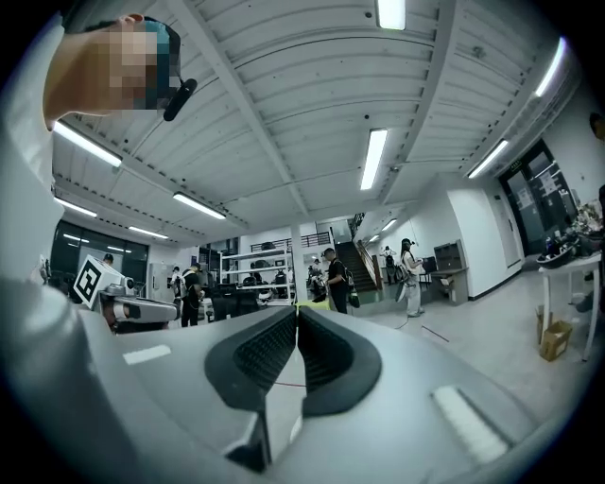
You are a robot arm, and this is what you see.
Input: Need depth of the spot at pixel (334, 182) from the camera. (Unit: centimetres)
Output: 284.8
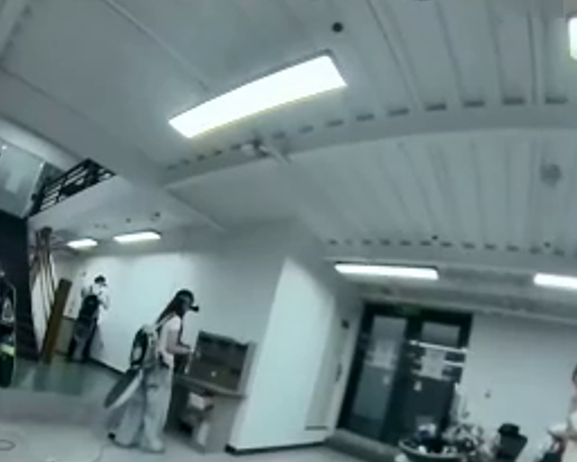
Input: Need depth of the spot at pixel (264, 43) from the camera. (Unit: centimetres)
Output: 217.3
